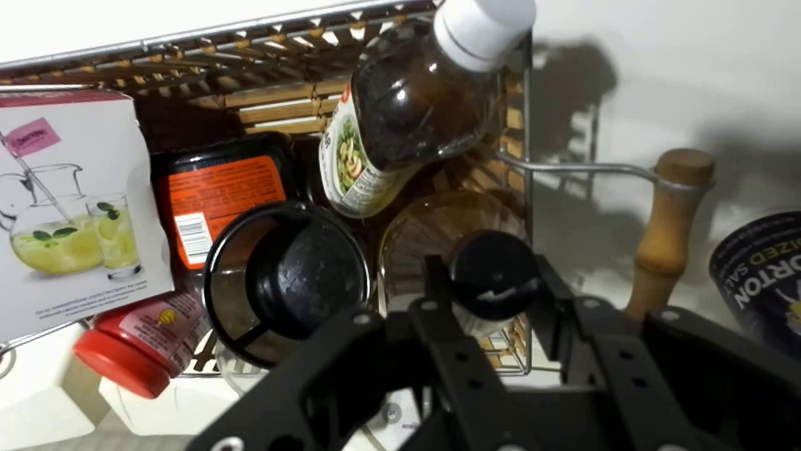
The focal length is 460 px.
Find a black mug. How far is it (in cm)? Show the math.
Position in the image: (288, 282)
Endpoints: (211, 321), (350, 230)
Apparent size = sqrt((350 - 211)^2 + (321 - 230)^2) = 166 px
Actual size: about 8.7 cm
Distance from the camera = focal length * actual size / apparent size = 460 * 8.7 / 166 = 24.1 cm
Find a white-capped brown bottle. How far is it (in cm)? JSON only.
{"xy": [425, 94], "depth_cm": 17.2}
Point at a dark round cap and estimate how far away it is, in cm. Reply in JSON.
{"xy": [497, 275], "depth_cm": 15.3}
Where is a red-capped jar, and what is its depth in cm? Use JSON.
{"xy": [144, 344], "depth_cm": 29.1}
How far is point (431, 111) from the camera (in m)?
0.175
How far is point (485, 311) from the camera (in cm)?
15.3
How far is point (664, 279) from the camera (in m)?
0.206
